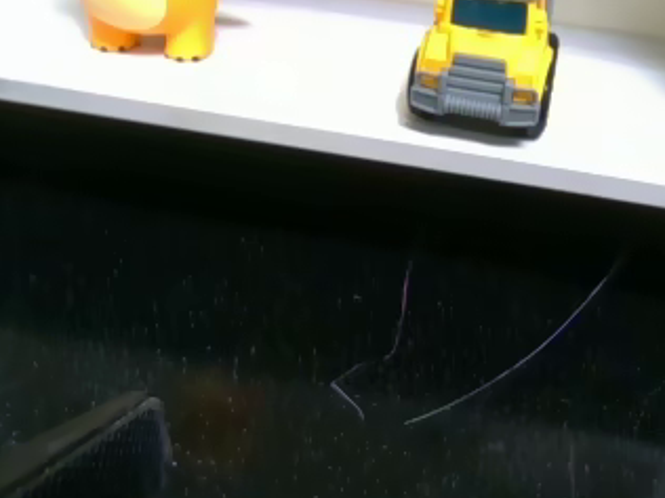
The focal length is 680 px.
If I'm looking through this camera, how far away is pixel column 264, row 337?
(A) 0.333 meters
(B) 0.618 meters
A
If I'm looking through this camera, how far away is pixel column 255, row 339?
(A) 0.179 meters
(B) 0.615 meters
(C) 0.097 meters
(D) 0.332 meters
D
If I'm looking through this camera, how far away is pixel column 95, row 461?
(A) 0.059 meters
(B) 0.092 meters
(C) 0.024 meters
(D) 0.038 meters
B
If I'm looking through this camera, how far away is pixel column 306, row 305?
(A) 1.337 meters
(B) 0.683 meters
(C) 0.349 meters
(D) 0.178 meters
C
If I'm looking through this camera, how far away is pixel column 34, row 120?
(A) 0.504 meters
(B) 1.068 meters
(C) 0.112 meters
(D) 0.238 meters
A
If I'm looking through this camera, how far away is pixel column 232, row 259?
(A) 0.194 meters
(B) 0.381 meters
B
